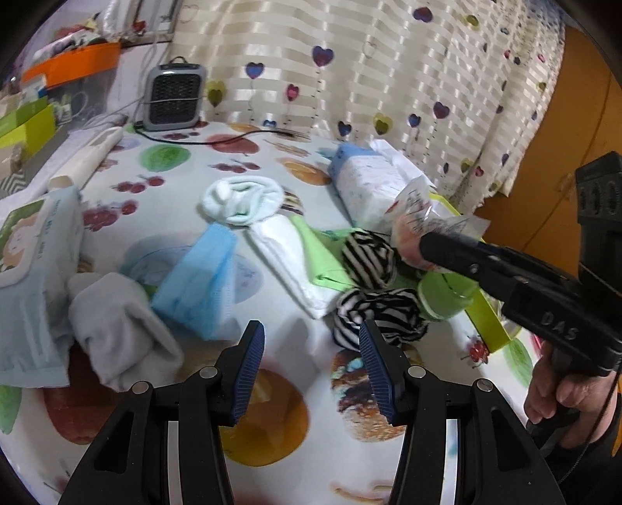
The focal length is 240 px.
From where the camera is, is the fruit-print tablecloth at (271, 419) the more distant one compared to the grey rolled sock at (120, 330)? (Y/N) Y
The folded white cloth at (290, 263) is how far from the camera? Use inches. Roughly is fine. Roughly 7 in
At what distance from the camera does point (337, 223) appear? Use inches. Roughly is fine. Roughly 11 in
